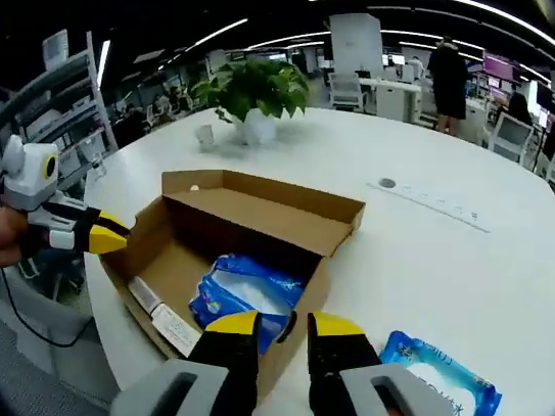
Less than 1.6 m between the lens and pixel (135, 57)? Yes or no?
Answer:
No
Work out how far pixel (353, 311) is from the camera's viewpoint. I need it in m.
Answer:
0.227
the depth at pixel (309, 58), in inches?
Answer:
186.5
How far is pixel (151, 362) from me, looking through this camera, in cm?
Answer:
18.7
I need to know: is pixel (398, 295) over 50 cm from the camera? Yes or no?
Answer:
No
